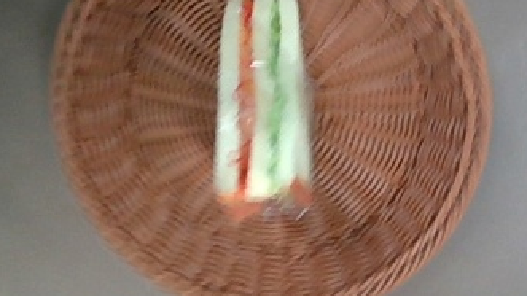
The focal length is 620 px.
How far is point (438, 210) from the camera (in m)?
0.414
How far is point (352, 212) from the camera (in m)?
0.465
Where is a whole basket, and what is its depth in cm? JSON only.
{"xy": [402, 97], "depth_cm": 43.5}
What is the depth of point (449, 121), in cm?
41.3
